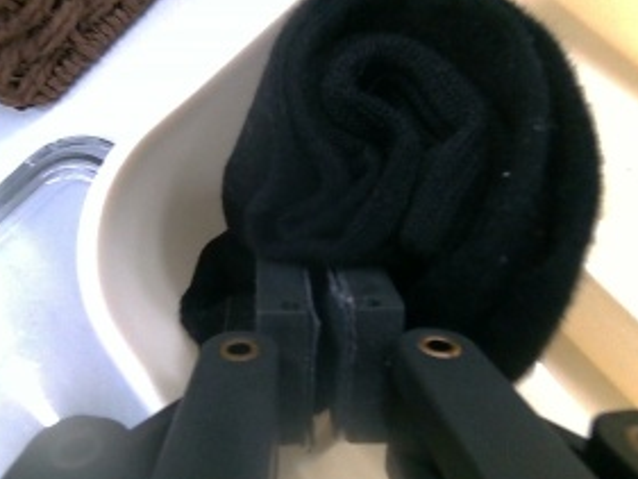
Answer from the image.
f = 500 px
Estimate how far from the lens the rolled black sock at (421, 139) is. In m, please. It's 0.078 m away.
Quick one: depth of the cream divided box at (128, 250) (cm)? Somewhere near 8.3 cm.
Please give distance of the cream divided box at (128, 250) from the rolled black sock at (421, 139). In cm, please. Around 5.2 cm.
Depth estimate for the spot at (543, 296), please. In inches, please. The spot at (543, 296) sits about 2.9 in away.
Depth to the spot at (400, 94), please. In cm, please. Roughly 8.0 cm.
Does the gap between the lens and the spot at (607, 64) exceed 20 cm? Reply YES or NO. NO.
